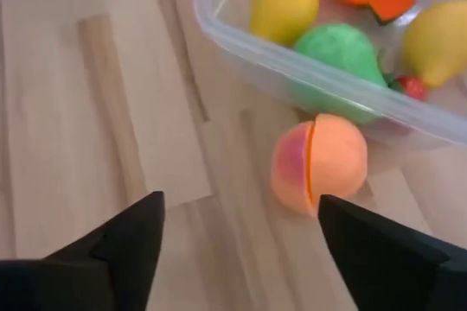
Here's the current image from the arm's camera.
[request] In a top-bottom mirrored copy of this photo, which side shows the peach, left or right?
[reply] right
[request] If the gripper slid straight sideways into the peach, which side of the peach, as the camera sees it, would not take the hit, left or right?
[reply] right
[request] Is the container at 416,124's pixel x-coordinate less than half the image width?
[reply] no
